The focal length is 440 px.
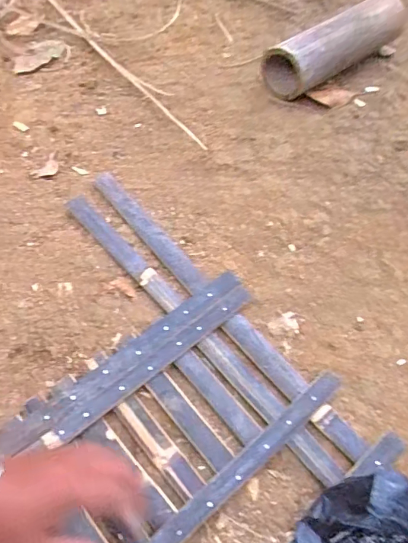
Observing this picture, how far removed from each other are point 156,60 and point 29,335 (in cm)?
58.7

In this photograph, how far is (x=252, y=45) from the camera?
906mm

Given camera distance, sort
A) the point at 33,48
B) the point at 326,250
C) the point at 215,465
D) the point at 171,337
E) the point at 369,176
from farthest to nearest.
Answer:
the point at 33,48, the point at 369,176, the point at 326,250, the point at 171,337, the point at 215,465

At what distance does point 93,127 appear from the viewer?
2.491ft

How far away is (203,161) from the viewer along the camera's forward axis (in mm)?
732

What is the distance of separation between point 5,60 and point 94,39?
17.5 centimetres

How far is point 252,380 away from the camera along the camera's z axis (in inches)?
21.73

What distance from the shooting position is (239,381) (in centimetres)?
54.8

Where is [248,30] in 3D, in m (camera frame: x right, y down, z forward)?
(0.093, -0.503, 0.920)

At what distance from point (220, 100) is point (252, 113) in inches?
2.53

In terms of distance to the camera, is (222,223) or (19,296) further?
(222,223)

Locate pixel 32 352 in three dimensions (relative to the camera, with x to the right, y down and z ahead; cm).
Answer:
(-21.6, 10.2, 55.3)

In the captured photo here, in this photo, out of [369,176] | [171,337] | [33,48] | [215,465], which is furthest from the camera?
[33,48]

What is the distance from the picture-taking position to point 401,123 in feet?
2.635

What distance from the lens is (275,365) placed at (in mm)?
567

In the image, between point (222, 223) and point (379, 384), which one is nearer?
point (379, 384)

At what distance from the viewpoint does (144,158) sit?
72.7 cm

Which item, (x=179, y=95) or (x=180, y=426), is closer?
(x=180, y=426)

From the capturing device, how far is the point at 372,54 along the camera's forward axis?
869 millimetres

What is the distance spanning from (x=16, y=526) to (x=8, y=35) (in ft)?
2.918

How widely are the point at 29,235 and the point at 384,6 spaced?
29.55 inches

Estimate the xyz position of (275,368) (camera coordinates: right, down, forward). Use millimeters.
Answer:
(90, 123, 564)

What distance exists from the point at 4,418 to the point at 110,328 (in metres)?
0.160
